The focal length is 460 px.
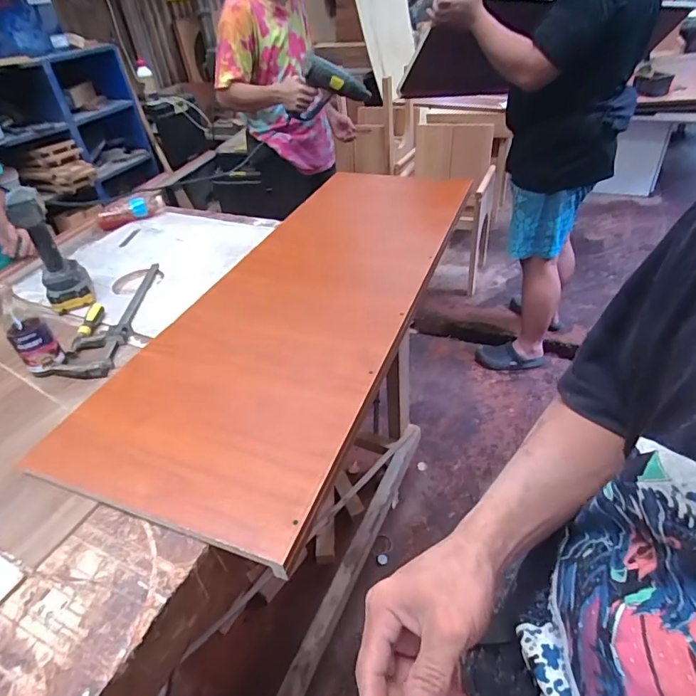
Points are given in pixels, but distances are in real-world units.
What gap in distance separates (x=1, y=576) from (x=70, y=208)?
71.66 inches

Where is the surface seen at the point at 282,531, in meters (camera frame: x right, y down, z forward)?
(-0.076, 0.211, 0.531)

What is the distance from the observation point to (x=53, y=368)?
2.628 ft

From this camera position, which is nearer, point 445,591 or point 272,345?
point 445,591

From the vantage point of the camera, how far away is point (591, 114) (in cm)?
139.7

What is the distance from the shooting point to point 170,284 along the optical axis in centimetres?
103.6

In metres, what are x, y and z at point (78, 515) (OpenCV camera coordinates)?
(-0.345, 0.214, 0.591)

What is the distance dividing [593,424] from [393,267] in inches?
25.14

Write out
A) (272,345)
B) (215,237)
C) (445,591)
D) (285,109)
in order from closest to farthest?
(445,591) < (272,345) < (215,237) < (285,109)

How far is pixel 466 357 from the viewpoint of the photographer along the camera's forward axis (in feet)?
6.57

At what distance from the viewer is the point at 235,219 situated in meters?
1.27

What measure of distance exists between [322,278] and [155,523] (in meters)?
0.57

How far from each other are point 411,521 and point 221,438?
0.98m

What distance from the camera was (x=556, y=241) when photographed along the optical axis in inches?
66.90

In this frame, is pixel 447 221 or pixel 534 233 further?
pixel 534 233

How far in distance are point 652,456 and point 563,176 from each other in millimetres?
1498

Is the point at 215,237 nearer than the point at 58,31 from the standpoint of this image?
Yes

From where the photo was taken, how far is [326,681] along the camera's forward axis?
110.6 cm

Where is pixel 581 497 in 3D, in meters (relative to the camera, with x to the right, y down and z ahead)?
(0.191, 0.123, 0.379)

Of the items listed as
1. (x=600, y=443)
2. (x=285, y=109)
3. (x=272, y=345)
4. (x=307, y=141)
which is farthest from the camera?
(x=307, y=141)

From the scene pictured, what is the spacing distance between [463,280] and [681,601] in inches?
94.96

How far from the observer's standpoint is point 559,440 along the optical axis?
0.39 meters

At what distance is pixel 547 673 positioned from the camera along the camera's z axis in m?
0.37
